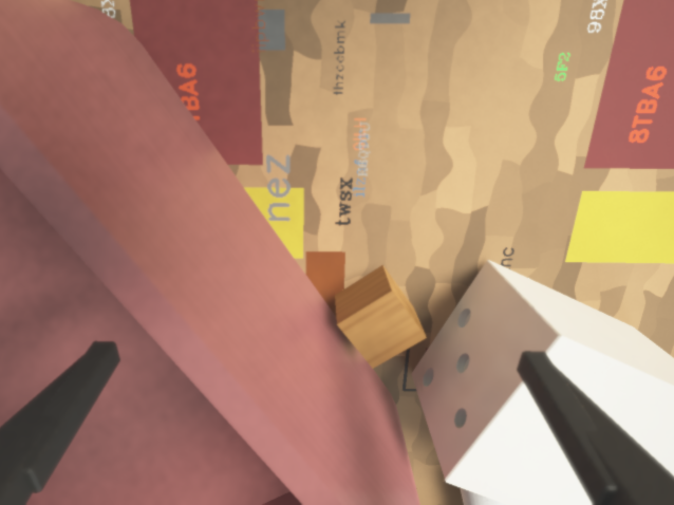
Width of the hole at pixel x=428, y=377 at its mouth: 0.3 in
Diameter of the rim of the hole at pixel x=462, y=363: 0.3 in
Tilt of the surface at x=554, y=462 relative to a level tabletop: 0°
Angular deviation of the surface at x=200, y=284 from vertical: 0°
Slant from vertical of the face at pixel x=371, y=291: 0°
